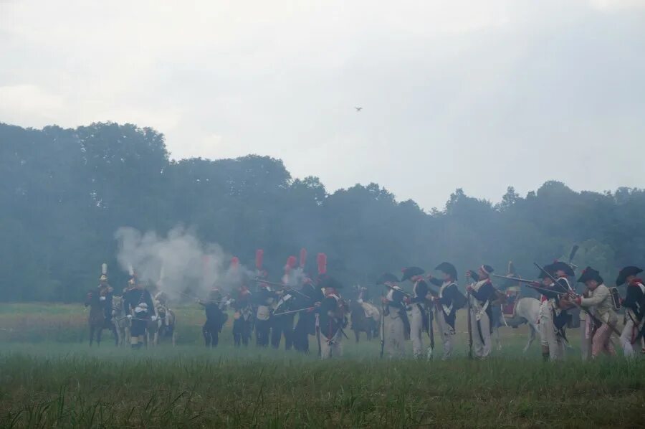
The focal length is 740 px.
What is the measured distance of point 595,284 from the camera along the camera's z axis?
16.1 metres

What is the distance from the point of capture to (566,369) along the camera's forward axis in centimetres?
1159

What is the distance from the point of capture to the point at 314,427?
7.42m

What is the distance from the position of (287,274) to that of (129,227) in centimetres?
2153

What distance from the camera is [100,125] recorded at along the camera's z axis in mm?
49344

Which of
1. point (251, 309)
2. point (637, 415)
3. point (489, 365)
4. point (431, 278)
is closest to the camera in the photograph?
point (637, 415)

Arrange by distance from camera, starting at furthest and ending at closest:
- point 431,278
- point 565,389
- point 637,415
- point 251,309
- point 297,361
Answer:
point 251,309 > point 431,278 > point 297,361 > point 565,389 > point 637,415

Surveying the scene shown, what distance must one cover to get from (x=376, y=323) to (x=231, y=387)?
2182 centimetres

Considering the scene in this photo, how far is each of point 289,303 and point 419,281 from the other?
256 inches

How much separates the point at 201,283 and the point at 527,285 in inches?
745

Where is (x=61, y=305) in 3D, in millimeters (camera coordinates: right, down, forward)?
(-12477, 4342, 35656)

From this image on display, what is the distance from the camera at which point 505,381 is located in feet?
35.4

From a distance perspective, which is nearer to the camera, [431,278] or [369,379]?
[369,379]

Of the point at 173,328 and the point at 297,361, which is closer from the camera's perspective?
the point at 297,361

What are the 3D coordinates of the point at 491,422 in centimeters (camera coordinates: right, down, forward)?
(185, 228, 814)

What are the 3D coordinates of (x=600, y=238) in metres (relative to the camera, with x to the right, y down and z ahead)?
(18.64, 1.61, 49.84)

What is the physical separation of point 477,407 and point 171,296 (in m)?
22.7

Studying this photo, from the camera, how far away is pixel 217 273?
35219 millimetres

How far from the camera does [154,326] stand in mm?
23922

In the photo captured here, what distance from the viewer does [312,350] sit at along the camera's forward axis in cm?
2439

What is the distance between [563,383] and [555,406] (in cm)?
161

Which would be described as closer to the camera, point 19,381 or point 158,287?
point 19,381

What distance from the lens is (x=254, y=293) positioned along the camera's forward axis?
2528cm
